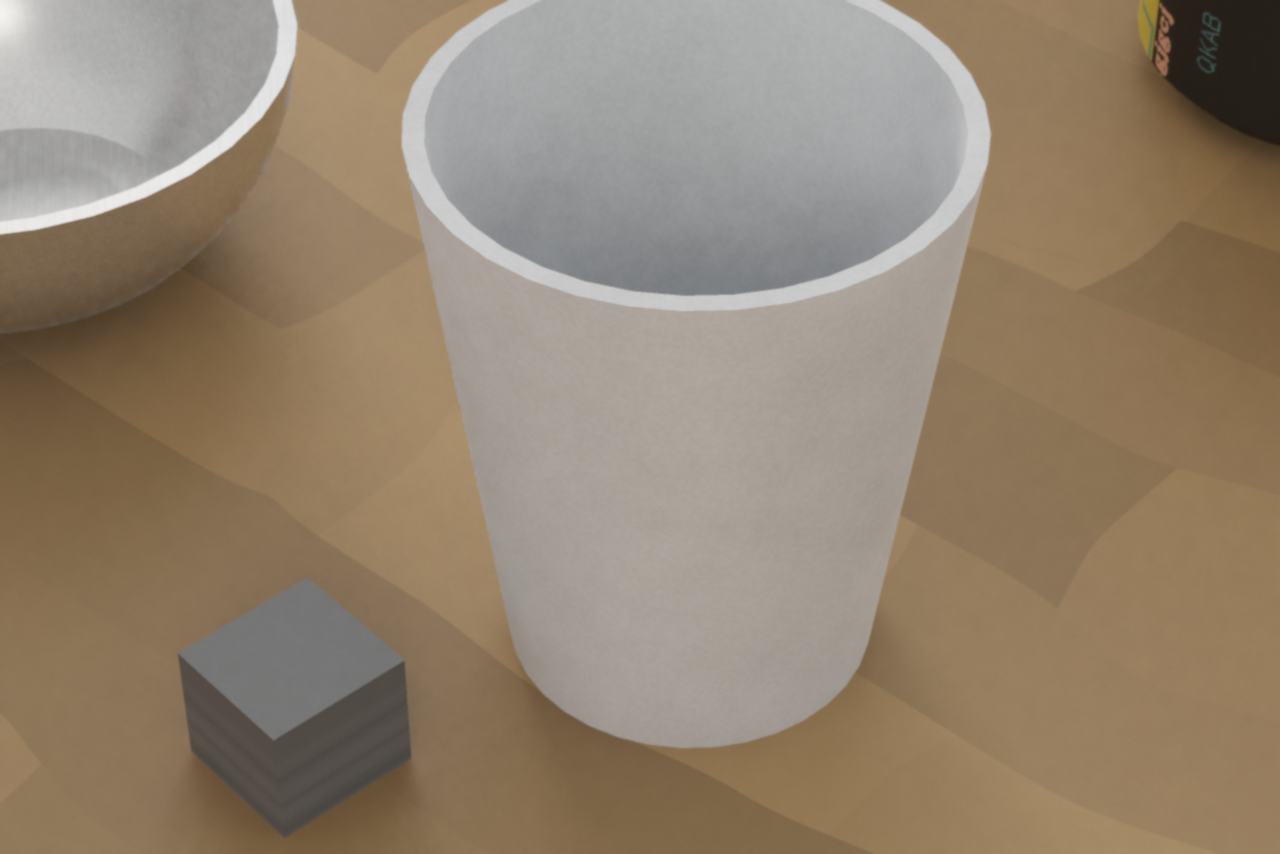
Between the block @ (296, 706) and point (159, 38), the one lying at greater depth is point (159, 38).
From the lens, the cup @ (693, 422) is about 42.4 cm away.
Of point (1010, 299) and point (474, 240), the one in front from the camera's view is point (474, 240).
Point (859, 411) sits 43.4 cm from the camera.
